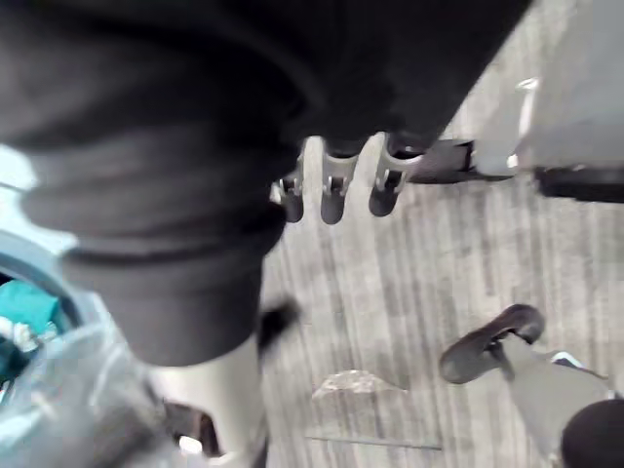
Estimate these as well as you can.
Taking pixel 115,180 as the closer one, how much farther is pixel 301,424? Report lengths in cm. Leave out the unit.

64.8

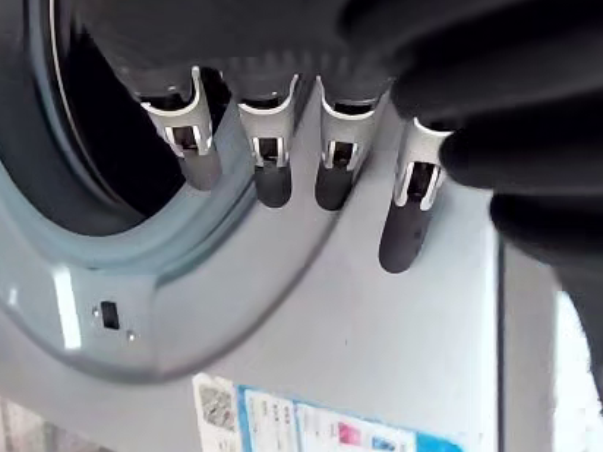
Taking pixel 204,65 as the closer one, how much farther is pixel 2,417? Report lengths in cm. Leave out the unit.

56.6

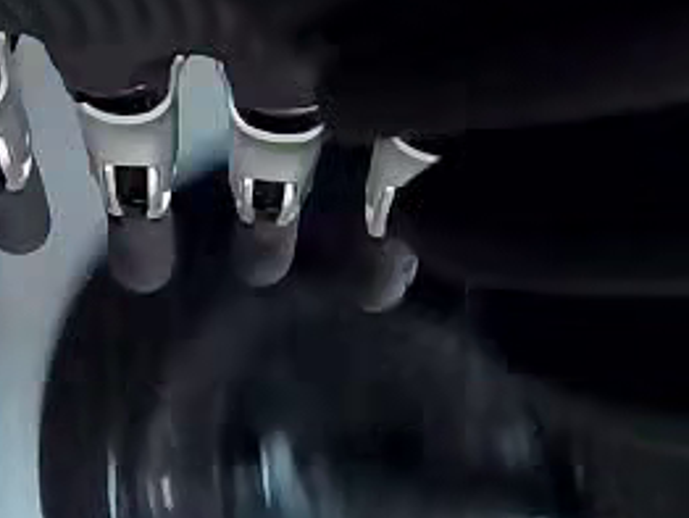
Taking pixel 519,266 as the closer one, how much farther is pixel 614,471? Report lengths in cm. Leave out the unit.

3.4

